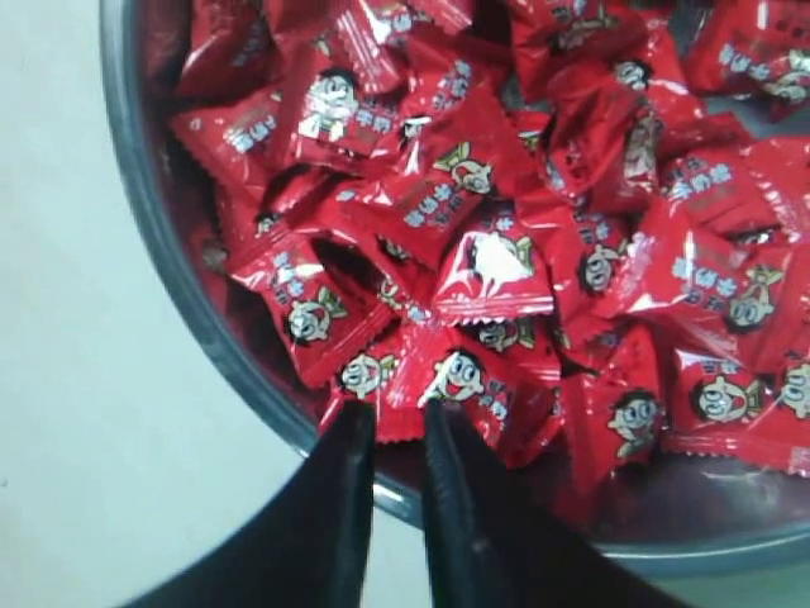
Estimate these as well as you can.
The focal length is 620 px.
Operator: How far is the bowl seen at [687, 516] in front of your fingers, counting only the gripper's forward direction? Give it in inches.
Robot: 0.8 in forward.
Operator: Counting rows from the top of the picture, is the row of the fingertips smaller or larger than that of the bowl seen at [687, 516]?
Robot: The row number is smaller for the fingertips.
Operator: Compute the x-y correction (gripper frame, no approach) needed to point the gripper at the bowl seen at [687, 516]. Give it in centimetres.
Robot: It's 7.0 cm right and 3.6 cm down.
